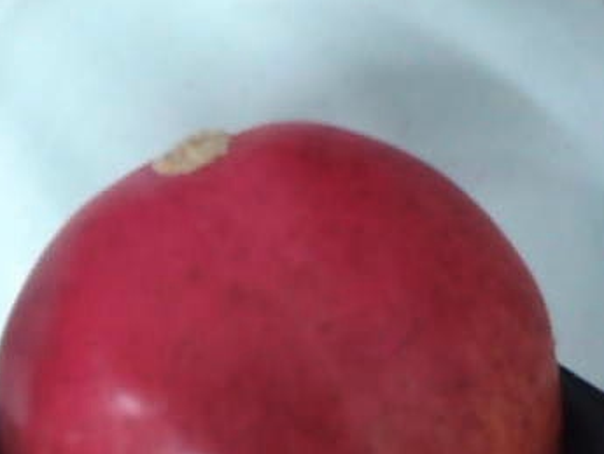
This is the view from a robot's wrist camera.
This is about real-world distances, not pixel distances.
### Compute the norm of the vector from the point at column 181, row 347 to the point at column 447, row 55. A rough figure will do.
4in.

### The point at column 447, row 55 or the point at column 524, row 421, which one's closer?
The point at column 524, row 421.

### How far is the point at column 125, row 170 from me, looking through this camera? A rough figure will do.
7in.

